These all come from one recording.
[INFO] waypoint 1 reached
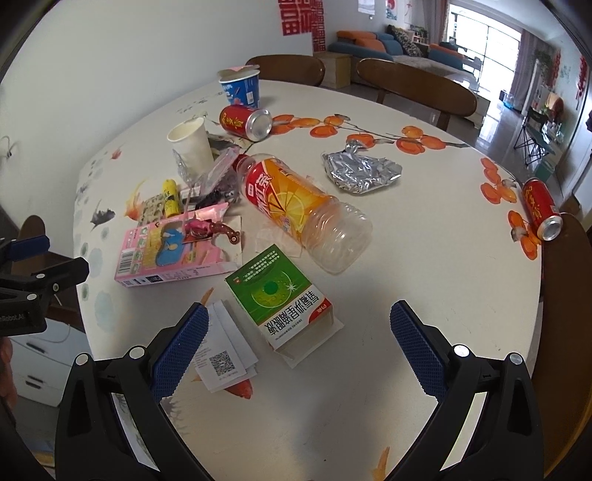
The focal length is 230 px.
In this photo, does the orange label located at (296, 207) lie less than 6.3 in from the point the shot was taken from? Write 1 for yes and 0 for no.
0
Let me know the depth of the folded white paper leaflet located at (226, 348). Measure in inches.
7.8 in.
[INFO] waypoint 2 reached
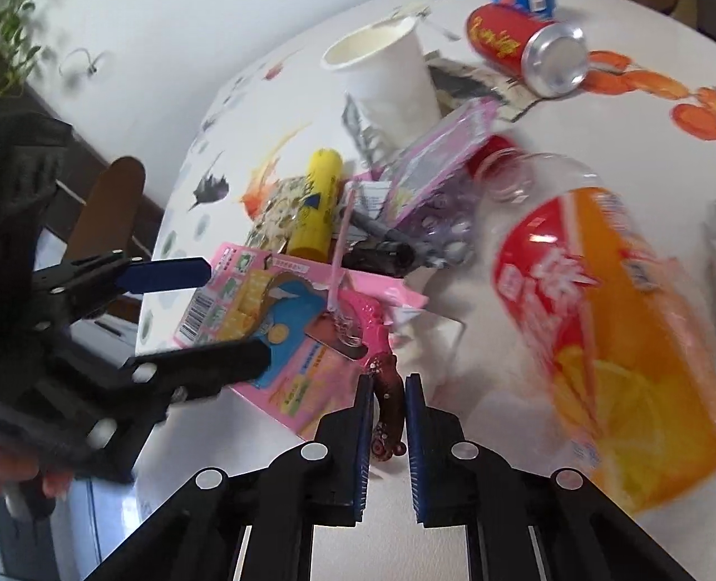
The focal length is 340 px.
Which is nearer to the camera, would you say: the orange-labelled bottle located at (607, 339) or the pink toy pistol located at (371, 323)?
The orange-labelled bottle.
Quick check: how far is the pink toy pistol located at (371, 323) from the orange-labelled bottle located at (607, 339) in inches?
3.6 in.
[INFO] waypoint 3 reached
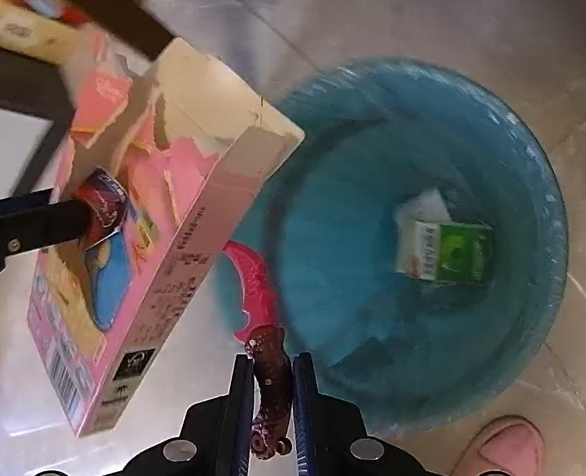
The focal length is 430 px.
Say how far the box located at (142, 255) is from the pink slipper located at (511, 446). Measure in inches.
18.8 in.
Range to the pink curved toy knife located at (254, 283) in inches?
5.3 in.
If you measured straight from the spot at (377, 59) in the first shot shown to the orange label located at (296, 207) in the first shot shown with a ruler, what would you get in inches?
31.9 in.
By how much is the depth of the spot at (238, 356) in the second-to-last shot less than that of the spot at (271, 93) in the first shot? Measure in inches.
18.5 in.
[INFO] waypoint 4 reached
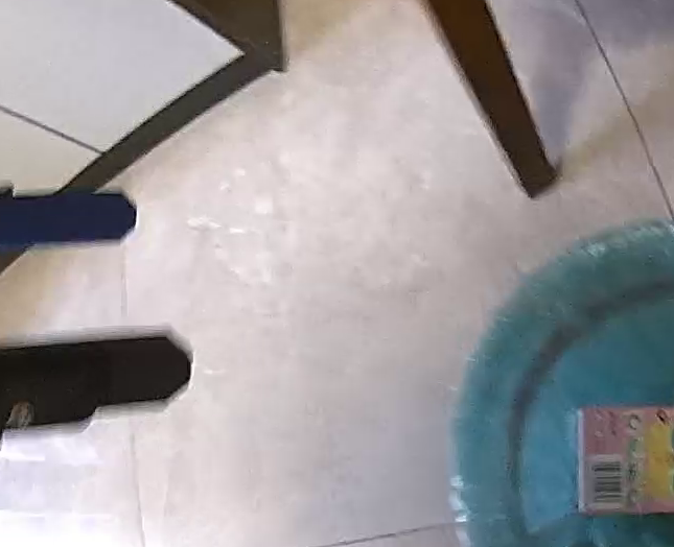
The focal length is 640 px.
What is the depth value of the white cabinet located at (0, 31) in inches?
30.0 in.
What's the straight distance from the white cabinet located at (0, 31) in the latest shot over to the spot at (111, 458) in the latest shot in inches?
26.4 in.
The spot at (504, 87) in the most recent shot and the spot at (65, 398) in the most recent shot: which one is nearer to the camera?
The spot at (65, 398) in the most recent shot.
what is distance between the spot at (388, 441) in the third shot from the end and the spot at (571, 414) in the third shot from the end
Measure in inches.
2.5 in.
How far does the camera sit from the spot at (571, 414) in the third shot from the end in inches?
3.3 in.
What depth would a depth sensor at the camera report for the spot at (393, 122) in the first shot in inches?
17.1 in.
